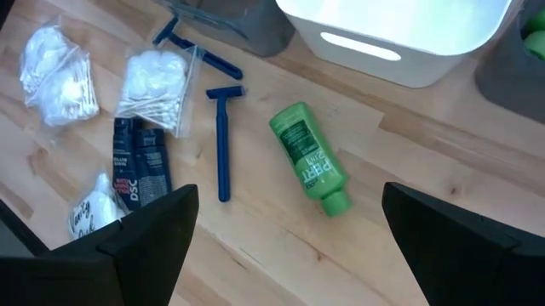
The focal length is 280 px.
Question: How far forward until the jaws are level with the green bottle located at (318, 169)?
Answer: 4.3 inches from the fingertips.

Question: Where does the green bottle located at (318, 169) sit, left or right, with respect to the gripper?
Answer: My answer: right.

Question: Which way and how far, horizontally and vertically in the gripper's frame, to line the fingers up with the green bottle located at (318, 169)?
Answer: It's 1.1 inches right and 1.5 inches down in the gripper's frame.

